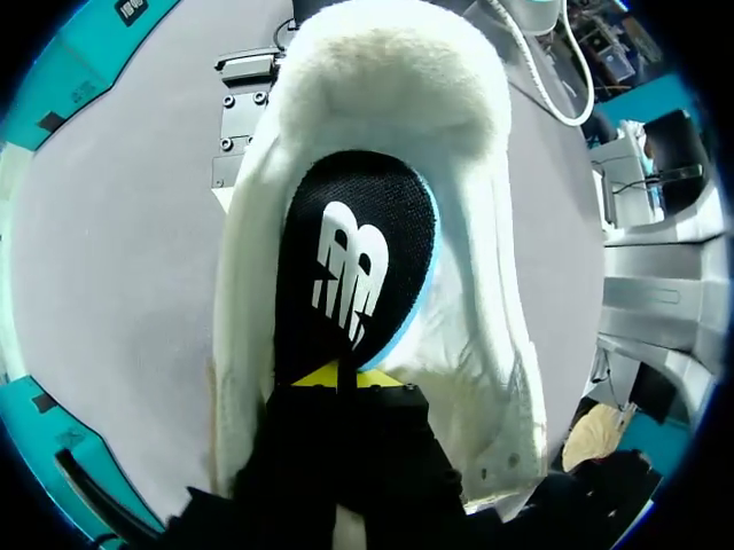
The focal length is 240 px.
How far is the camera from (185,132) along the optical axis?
0.395 feet

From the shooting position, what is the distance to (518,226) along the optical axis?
0.531 feet

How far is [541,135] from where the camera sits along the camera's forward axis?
168 mm

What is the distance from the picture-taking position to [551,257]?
0.557 feet

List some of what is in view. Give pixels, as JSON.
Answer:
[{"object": "black insole", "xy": [356, 253]}]

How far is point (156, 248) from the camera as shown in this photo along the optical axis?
12.1cm

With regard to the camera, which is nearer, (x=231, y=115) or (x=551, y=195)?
(x=231, y=115)

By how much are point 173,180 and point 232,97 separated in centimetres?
8.9

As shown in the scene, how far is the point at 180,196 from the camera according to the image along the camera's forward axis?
0.405 feet

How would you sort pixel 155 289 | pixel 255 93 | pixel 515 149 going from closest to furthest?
1. pixel 255 93
2. pixel 155 289
3. pixel 515 149

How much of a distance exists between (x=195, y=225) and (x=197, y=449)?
0.18 metres

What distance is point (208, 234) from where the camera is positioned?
0.13m

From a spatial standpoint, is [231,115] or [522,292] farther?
[522,292]

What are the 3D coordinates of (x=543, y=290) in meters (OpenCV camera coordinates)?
(0.163, 0.015, 0.169)

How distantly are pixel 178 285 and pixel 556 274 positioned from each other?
306 millimetres

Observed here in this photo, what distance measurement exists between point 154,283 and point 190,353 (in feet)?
0.18

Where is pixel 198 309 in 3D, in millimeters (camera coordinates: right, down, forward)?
(-100, 23, 128)

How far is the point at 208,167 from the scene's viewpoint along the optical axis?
0.13 meters
